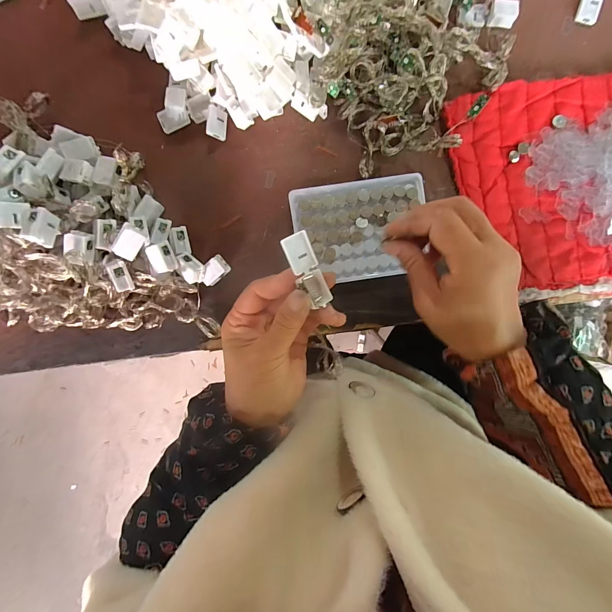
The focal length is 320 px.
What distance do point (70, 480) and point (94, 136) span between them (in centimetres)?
121.8

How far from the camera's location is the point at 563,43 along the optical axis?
31.0 centimetres

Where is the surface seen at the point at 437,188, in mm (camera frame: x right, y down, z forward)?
(131, -119, 313)

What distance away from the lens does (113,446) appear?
105.9cm

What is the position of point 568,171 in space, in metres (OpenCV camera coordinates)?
(0.257, -0.133, 0.305)

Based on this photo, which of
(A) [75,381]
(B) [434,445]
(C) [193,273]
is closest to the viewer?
(B) [434,445]

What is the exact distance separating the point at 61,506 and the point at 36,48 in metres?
1.328

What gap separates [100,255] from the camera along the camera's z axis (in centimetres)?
28.7

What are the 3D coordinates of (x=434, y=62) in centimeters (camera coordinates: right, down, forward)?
(11.5, -21.8, 27.5)

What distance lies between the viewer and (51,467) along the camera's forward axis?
106.5 centimetres

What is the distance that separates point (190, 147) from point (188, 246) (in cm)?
10.1

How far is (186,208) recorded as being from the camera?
312 mm

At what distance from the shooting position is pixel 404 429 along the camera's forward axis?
229 mm

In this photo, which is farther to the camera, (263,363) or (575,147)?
(575,147)

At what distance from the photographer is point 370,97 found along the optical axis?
29.7cm

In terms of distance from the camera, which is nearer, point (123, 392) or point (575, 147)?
point (575, 147)

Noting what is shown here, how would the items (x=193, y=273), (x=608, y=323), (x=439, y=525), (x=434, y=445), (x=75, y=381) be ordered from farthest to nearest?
1. (x=75, y=381)
2. (x=608, y=323)
3. (x=193, y=273)
4. (x=434, y=445)
5. (x=439, y=525)

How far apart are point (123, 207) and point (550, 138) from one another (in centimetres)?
40.8

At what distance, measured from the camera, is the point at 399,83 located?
27.9 centimetres

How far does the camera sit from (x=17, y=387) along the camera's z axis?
40.37 inches

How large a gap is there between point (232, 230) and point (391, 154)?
17.6cm

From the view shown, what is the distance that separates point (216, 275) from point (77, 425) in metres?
1.094
